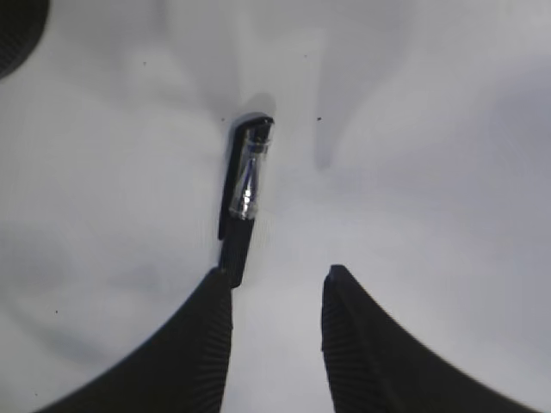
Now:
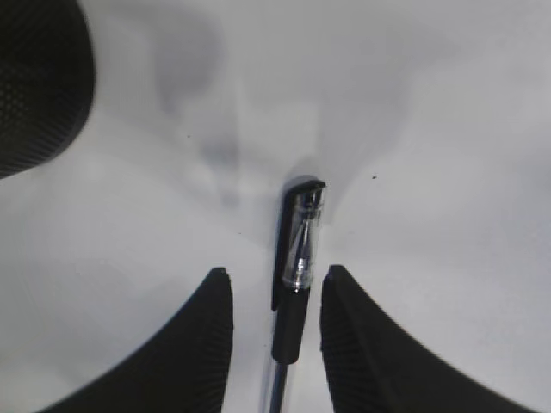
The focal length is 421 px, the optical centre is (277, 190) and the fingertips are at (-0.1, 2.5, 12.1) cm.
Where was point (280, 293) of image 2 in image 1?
[226, 223]
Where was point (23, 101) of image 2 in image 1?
out of view
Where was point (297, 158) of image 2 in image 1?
[253, 94]
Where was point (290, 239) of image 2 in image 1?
[238, 171]
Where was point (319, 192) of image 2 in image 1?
[268, 127]
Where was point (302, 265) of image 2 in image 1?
[248, 196]
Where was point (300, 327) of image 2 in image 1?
[243, 254]
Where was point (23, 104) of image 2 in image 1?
out of view
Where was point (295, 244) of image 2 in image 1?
[243, 177]
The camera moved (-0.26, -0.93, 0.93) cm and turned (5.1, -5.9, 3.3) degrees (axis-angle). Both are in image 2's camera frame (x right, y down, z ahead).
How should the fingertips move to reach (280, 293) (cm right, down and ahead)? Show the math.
Same point in image 1: (226, 223)
Lens distortion: small
Without the rotation = (226, 223) rotated by (-5.1, 5.9, -3.3) degrees = (272, 262)
Parallax in y = 262 - 293 = -31 px
Pixels from centre = 262 - 190 = 72 px
Depth = (focal length * move down - pixels from centre * move ahead) / parallax = (421 * (-0.93) - 72 * 0.93) / (-31) = (-391.53 - 66.96) / (-31) = -458.49 / (-31) = 14.8 cm
Right of the camera = (x - centre x) * depth / focal length = (280 - 277) * 14.8 / 421 = 0.1 cm
Down from the camera = (y - centre y) * depth / focal length = (293 - 190) * 14.8 / 421 = 3.6 cm
Offset = (right, down, depth) - fingertips = (0.1, 3.6, 14.8) - (-0.1, 2.5, 12.1) = (0.2, 1.1, 2.7) cm
Is that point where the fingertips would close? no
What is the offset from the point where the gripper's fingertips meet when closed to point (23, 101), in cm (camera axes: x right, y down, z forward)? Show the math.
Same point in image 1: out of view, so can't triangulate
Depth by eye: about 11.4 cm
Right of the camera = (x - centre x) * depth / focal length = (23 - 277) * 11.4 / 421 = -6.9 cm
Down from the camera = (y - centre y) * depth / focal length = (101 - 190) * 11.4 / 421 = -2.4 cm
Offset = (right, down, depth) - fingertips = (-6.9, -2.4, 11.4) - (-0.1, 2.5, 12.1) = (-6.8, -4.9, -0.7) cm
Is that point where the fingertips would close? no
